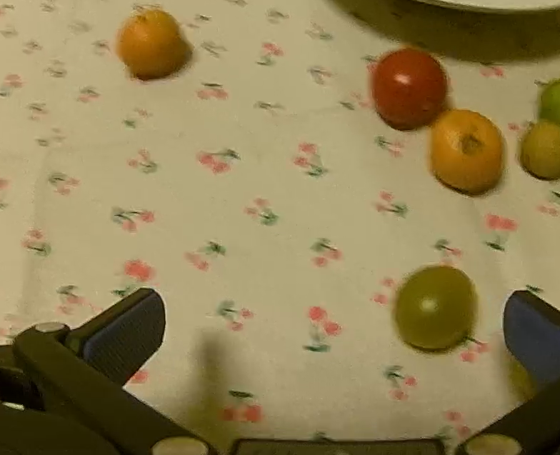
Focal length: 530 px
In the depth comparison of the spot at pixel 193,53 and the spot at pixel 506,369, the closer one is the spot at pixel 506,369.
Looking at the spot at pixel 130,259 and the spot at pixel 183,136, what sits nearer the lens is the spot at pixel 130,259.
Looking through the camera, the spot at pixel 286,62 is about twenty-seven centimetres away.
The Euclidean distance from the spot at pixel 193,53 to the spot at pixel 394,397 measures twenty-one centimetres.
The spot at pixel 394,397 and the spot at pixel 549,48 differ in depth, and the closer of them is the spot at pixel 394,397.
